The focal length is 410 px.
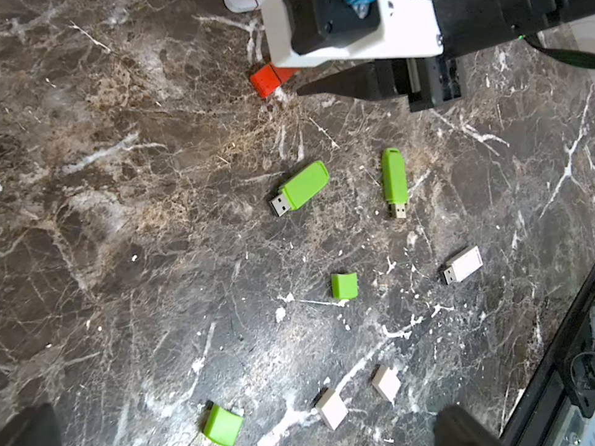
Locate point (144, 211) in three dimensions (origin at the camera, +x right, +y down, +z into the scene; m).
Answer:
(-0.090, -0.006, 0.233)

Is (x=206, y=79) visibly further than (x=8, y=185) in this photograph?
Yes

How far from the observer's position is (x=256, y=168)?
28.2 cm

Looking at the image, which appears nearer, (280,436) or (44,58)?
(44,58)

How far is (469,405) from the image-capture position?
391 mm

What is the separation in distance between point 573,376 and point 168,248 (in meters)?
0.447

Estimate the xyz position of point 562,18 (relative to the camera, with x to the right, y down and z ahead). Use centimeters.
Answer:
(12.1, -9.0, 20.6)

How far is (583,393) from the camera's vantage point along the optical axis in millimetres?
486

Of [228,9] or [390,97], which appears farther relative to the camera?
[228,9]

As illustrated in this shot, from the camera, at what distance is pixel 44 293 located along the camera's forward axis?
0.648 feet

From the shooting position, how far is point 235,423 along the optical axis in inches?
9.73

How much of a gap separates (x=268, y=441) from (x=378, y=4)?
0.239 m

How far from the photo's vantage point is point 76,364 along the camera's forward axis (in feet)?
0.669

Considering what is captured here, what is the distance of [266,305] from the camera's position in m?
0.276

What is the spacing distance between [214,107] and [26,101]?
112mm

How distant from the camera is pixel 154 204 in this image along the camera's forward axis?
237 mm

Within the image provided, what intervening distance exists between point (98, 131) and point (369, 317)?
231mm

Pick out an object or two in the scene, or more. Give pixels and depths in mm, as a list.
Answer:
- loose green cap (223, 426): 242 mm
